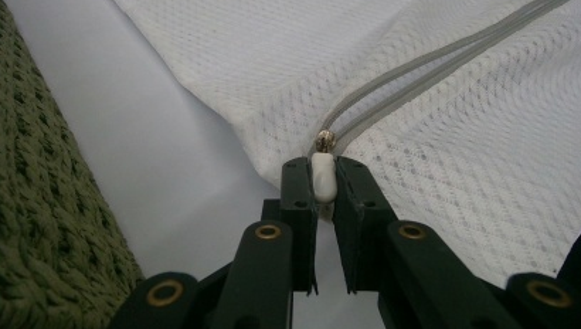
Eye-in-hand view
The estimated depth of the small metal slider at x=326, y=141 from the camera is 6 inches.
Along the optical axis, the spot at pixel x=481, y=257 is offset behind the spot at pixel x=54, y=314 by 3 inches.
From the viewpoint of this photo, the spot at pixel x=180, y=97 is 8 inches away.
